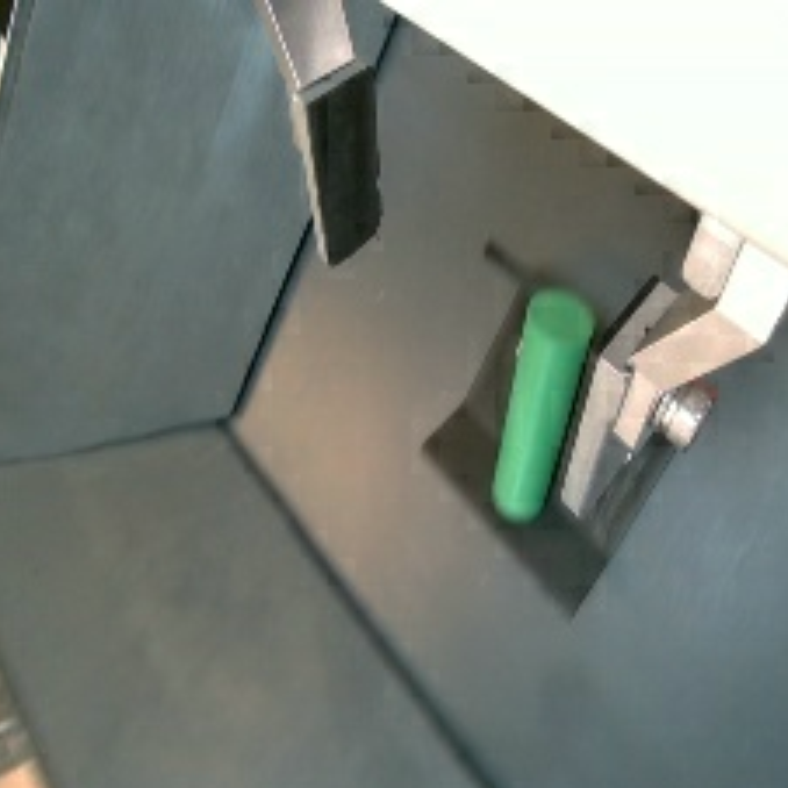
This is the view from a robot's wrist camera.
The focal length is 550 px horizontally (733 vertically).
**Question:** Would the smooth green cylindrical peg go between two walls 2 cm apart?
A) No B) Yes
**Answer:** A)

